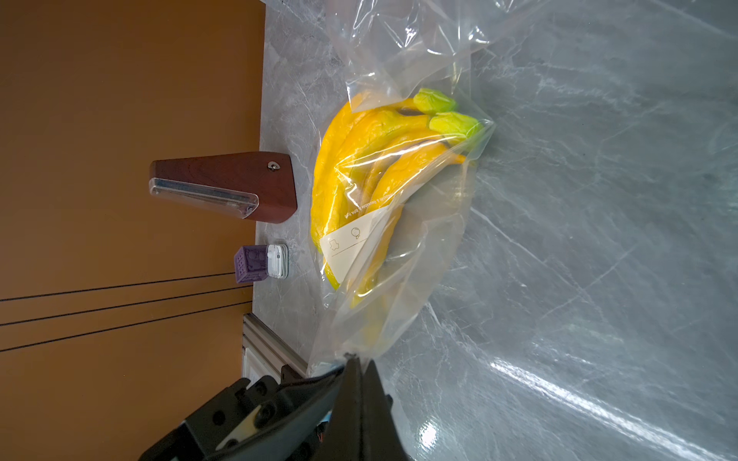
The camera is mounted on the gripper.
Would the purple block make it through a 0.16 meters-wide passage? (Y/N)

Y.

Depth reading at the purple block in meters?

0.506

